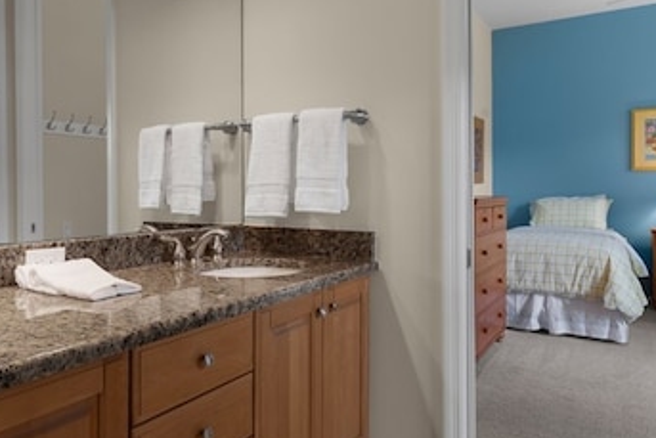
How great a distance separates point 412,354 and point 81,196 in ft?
3.94

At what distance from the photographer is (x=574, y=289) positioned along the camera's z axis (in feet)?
14.1

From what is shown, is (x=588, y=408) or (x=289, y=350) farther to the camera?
(x=588, y=408)

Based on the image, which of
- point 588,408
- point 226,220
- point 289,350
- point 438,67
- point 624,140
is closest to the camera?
point 289,350

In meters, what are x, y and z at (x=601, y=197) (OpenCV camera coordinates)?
(2.73, -0.23, 6.02)

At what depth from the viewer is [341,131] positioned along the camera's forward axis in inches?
74.0

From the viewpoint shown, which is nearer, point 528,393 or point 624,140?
point 528,393

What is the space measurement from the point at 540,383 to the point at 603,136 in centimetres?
370

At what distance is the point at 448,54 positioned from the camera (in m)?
1.73

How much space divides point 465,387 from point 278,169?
0.96 metres

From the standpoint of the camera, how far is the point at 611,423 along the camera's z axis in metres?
2.85

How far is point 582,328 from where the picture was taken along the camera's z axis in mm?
4345

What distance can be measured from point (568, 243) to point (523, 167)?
223 centimetres

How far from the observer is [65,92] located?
61.5 inches

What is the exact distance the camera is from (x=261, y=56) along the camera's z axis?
2.10 metres

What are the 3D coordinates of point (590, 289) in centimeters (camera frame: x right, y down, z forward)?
(184, 50, 425)

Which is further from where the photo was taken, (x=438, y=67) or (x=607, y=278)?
(x=607, y=278)

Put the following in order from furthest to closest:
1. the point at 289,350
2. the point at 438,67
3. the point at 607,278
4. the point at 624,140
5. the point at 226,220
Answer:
the point at 624,140 → the point at 607,278 → the point at 226,220 → the point at 438,67 → the point at 289,350

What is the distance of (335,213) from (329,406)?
2.10 feet

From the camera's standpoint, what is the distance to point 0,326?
937 mm

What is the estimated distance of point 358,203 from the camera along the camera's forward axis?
1.95m

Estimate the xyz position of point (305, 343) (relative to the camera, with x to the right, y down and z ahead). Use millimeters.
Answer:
(-74, 346, 1537)

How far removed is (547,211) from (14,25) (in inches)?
222
